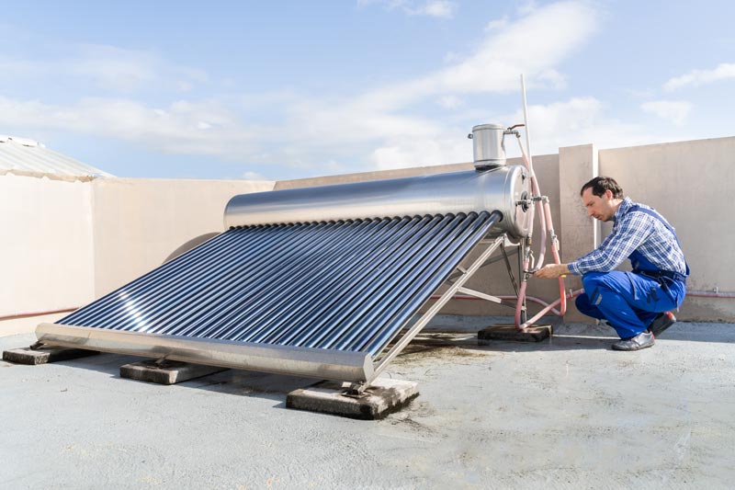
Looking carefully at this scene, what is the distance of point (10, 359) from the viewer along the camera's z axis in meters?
4.57

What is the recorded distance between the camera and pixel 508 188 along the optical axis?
14.6 ft

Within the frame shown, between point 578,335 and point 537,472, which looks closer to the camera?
point 537,472

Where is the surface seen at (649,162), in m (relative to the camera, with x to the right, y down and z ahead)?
(2.82, -0.83, 5.92)

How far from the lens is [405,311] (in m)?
3.14

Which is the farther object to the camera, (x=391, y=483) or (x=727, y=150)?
(x=727, y=150)

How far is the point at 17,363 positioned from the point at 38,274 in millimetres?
2319

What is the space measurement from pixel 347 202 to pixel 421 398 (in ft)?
7.70

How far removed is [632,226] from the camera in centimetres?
455

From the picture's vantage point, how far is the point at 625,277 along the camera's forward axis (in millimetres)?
4586

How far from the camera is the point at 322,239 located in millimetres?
4836

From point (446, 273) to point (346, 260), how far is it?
88cm

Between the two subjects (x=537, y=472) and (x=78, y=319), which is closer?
(x=537, y=472)

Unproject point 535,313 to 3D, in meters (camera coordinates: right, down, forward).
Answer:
(1.81, 0.73, 6.39)

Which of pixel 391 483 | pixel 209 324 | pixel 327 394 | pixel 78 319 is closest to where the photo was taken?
pixel 391 483

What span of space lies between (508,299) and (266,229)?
8.59 feet

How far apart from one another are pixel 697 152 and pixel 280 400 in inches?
186

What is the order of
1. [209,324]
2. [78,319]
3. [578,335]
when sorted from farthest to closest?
[578,335], [78,319], [209,324]

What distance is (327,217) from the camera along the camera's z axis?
539 centimetres

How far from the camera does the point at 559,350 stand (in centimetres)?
464

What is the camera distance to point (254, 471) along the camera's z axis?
229 centimetres

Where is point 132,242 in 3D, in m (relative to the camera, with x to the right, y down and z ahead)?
(-2.93, -0.03, 7.39)

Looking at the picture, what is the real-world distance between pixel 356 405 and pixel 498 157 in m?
2.72
